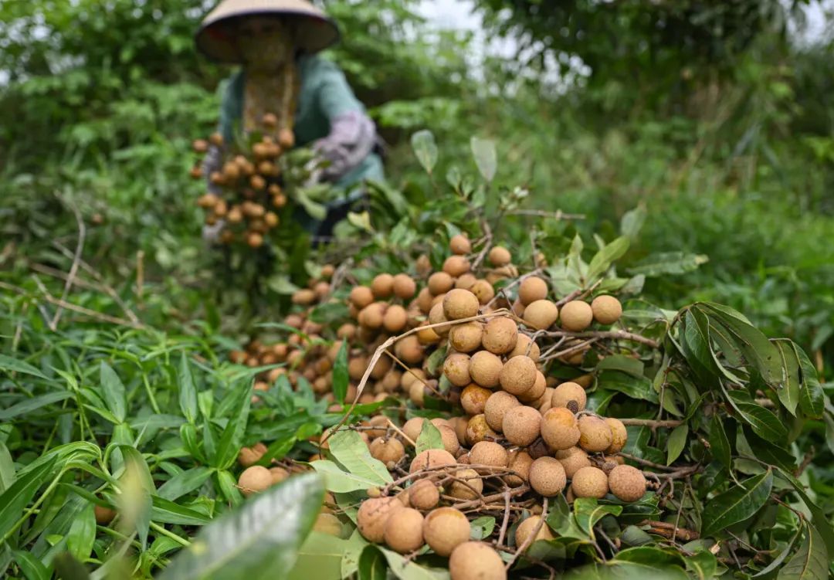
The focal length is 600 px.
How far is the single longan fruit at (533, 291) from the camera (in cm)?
77.6
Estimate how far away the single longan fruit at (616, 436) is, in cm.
62.2
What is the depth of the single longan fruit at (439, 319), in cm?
72.8
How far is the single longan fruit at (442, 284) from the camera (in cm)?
82.9
